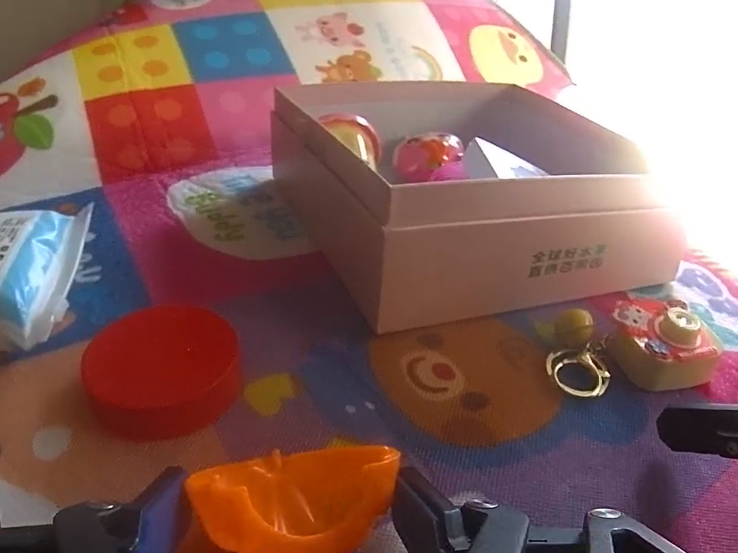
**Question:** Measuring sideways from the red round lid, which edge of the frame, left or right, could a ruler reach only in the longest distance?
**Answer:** right

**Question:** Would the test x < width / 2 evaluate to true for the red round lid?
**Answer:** yes

